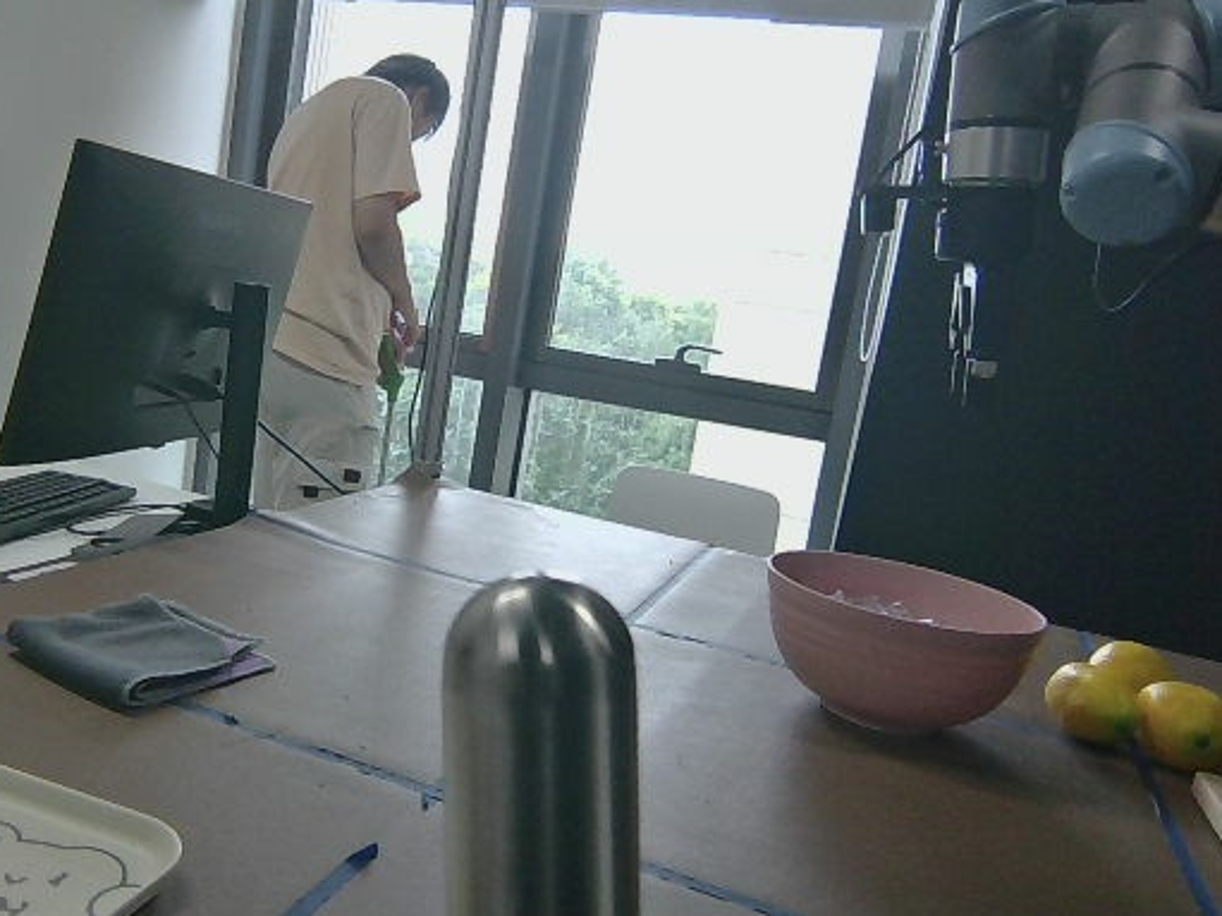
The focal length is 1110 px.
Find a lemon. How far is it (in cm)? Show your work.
Location: (1184, 718)
Edge pixels: (1182, 682), (1182, 768)
Size in pixels = 768 − 682 = 86 px
Real size ≈ 6.3 cm
Depth = focal length × real size / size in pixels = 1110 × 6.3 / 86 = 81.3 cm
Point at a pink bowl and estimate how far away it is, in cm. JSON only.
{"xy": [886, 670], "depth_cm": 75.1}
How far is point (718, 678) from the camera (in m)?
0.860
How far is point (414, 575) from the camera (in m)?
1.025
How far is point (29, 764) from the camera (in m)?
0.572
